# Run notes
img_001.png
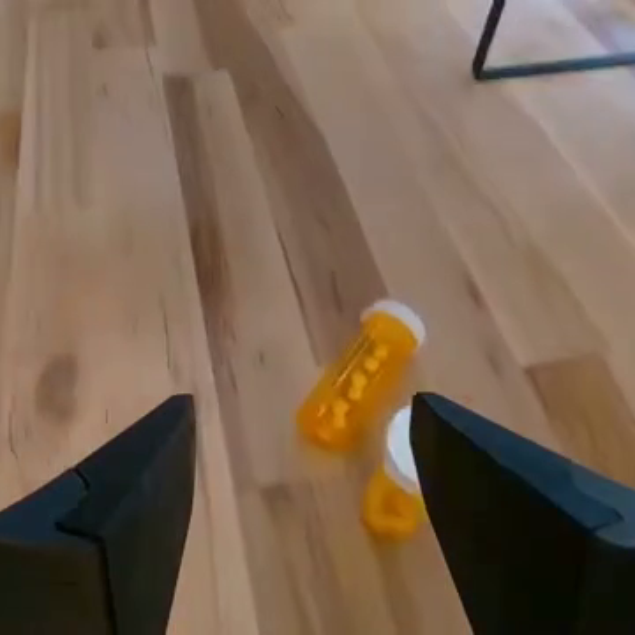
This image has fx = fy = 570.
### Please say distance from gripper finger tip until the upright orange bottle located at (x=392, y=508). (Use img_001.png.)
116 millimeters

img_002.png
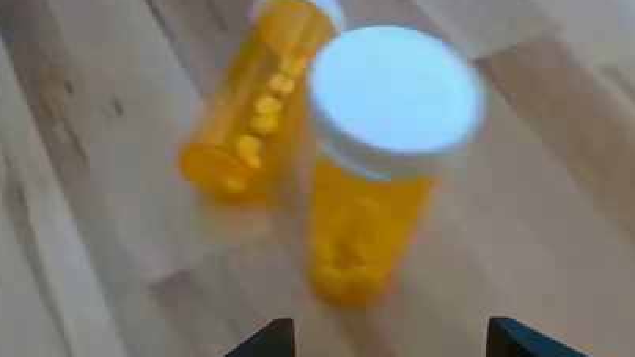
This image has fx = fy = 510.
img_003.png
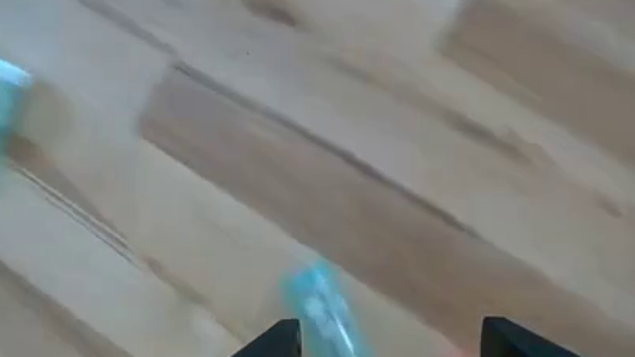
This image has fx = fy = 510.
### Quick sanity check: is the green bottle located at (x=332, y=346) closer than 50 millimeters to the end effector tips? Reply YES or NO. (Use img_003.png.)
NO

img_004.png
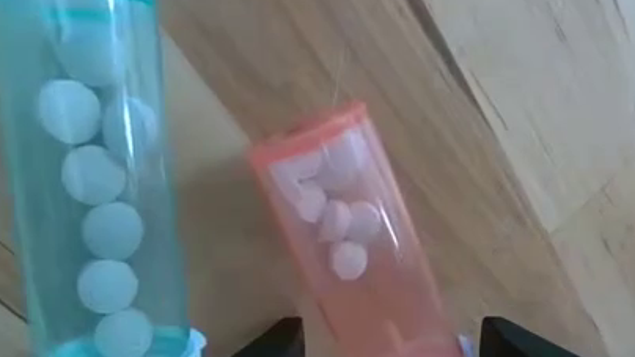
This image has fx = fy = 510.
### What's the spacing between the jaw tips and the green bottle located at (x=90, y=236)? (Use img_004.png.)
63 millimeters

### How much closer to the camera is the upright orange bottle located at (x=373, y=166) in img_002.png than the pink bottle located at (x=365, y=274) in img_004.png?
22 millimeters

